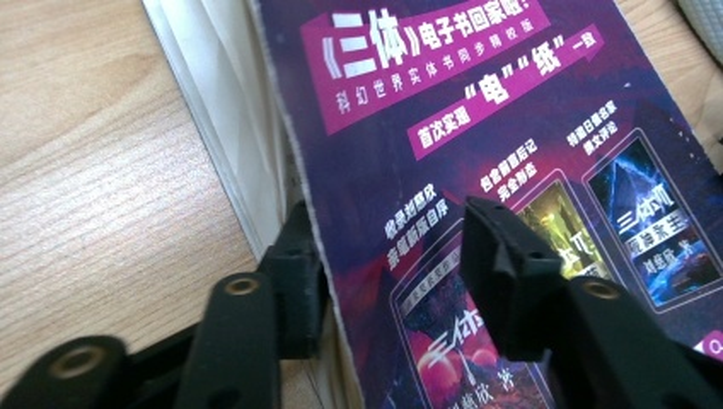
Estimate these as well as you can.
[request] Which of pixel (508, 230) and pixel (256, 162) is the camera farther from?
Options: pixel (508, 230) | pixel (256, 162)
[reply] pixel (256, 162)
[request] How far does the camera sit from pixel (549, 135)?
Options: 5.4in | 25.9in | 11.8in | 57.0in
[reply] 5.4in
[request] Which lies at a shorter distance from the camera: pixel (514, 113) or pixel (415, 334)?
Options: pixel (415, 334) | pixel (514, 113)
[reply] pixel (415, 334)
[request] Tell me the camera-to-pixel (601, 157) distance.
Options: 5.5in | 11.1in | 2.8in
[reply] 5.5in
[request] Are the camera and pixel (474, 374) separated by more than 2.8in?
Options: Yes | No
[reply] Yes
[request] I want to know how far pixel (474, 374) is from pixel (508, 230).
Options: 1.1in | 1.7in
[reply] 1.7in
